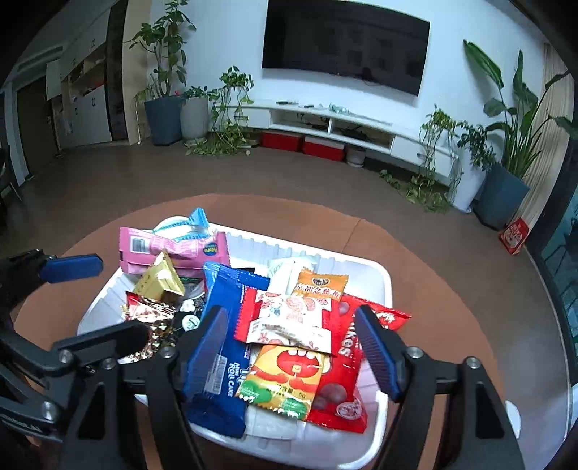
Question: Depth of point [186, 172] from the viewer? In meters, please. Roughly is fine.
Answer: Roughly 1.4 m from the viewpoint.

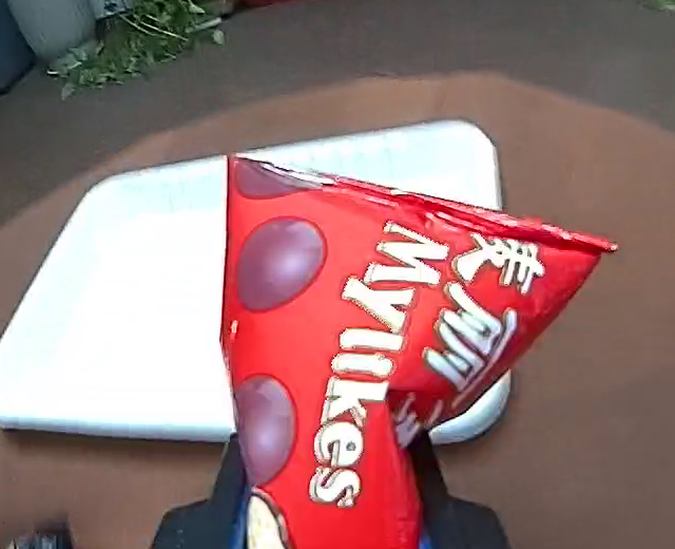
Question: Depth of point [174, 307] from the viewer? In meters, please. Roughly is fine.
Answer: Roughly 0.4 m from the viewpoint.

